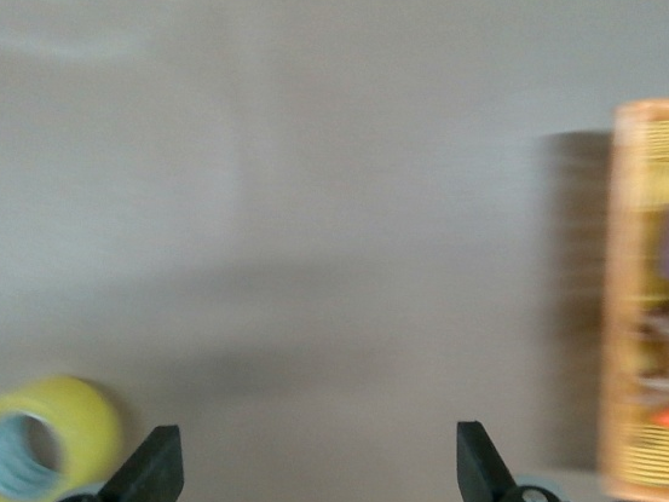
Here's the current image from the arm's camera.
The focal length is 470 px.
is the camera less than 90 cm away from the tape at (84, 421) yes
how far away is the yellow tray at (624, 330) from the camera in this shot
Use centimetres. The depth is 31.3 cm.
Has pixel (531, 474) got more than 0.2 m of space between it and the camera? yes
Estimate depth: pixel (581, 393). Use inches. About 14.9 in from the camera.
